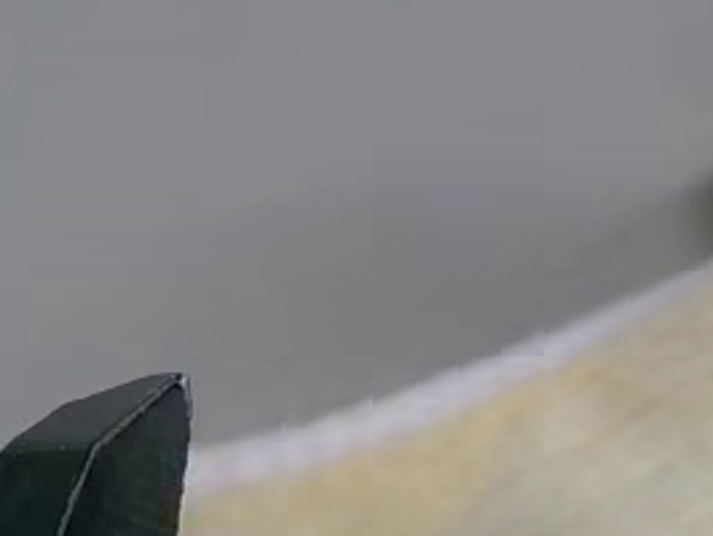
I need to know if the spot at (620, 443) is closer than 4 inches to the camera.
Nope
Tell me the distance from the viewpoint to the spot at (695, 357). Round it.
8 inches
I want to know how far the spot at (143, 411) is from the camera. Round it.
4 inches
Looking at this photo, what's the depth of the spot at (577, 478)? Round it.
7 inches
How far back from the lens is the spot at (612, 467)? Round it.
7 inches
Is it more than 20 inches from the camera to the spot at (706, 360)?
Nope
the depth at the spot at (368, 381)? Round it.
8 inches
